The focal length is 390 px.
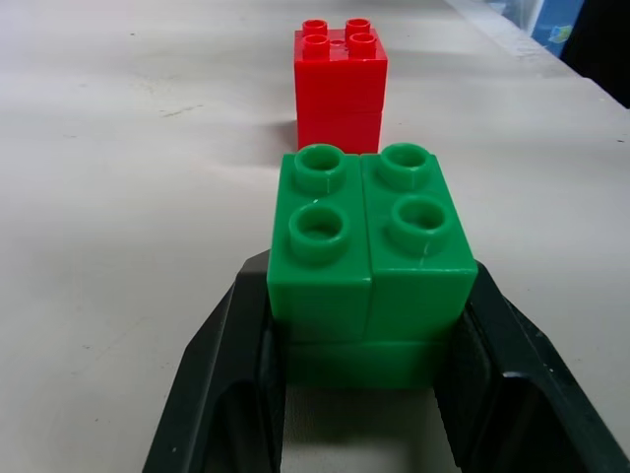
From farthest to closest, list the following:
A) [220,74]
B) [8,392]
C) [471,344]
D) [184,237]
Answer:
[220,74]
[184,237]
[8,392]
[471,344]

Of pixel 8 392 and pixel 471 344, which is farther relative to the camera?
pixel 8 392

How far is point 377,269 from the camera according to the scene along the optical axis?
0.203 feet

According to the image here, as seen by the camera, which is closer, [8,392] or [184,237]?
[8,392]

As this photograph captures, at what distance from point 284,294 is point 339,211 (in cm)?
1.7

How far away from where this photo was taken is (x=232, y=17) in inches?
11.54

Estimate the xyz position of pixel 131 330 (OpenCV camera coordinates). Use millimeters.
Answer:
(-47, 24, 98)

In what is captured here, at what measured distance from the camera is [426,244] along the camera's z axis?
6.3 centimetres

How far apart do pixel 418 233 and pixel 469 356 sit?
0.022 meters

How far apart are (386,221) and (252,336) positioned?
1.20 inches

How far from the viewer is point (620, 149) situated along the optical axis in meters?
0.157

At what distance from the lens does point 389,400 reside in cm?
7.8

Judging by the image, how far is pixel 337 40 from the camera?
140 mm

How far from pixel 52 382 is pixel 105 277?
0.031m

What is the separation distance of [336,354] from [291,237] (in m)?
0.026

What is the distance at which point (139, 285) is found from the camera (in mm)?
108

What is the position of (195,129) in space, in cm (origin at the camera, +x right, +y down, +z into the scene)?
(-5.2, -4.7, 16.8)

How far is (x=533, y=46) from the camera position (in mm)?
242

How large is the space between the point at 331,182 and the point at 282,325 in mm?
28

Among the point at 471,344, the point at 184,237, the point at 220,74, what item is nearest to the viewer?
the point at 471,344

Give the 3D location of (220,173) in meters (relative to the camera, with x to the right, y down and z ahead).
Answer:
(-0.036, -0.024, 0.145)

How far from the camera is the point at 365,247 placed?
0.066 metres

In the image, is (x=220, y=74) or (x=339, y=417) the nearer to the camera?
(x=339, y=417)
